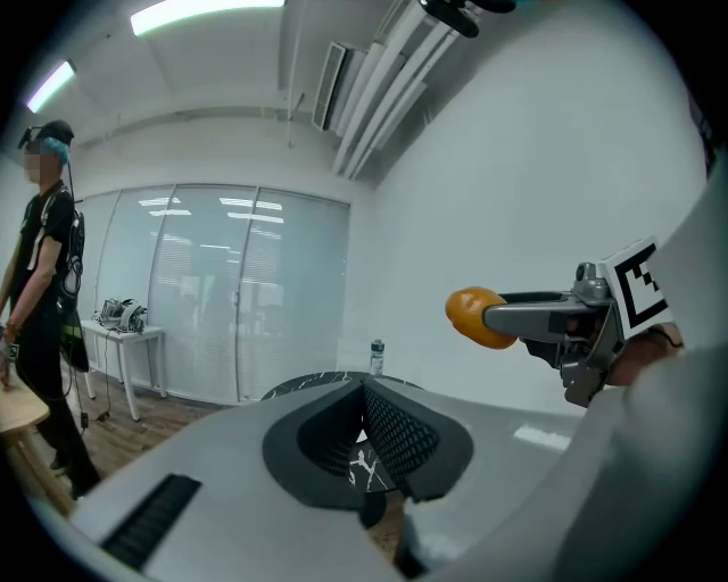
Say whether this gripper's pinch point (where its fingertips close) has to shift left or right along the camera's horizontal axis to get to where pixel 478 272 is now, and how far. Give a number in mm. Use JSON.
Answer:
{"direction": "right", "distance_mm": 526}

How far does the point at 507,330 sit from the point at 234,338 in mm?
2001

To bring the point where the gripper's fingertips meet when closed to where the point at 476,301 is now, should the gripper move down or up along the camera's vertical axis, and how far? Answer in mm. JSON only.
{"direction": "up", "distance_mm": 42}

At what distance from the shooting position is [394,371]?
126.0cm

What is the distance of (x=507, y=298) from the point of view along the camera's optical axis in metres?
0.189

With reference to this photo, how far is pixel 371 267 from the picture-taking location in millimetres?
1915

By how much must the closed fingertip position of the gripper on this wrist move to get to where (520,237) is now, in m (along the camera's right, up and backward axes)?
(0.609, 0.269, -0.412)

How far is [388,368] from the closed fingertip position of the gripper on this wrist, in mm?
1383

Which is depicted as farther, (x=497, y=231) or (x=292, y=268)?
(x=292, y=268)

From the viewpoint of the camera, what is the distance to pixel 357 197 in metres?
2.007

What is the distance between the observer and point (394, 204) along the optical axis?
1.567 meters

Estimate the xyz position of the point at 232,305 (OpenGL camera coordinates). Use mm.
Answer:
(-1317, -140, -1478)

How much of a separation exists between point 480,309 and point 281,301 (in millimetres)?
1787

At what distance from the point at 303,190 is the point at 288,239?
628mm

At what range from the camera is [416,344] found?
3.489 ft

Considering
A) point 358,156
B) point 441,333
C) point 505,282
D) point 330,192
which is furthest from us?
point 330,192

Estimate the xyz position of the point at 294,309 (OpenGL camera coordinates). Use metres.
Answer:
(-0.724, -0.192, -1.702)

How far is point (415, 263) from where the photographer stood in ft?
3.863

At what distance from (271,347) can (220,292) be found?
0.769 metres

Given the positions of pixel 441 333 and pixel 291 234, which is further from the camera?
pixel 291 234

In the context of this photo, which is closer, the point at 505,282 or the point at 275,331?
the point at 505,282

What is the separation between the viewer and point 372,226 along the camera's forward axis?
2036 mm

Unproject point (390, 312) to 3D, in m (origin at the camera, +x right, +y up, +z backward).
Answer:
(0.226, -0.174, -1.422)

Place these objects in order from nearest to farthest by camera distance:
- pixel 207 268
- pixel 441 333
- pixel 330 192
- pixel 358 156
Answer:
pixel 441 333
pixel 207 268
pixel 358 156
pixel 330 192

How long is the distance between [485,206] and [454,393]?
94.0cm

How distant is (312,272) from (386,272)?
31.13 inches

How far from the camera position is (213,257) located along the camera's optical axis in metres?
1.423
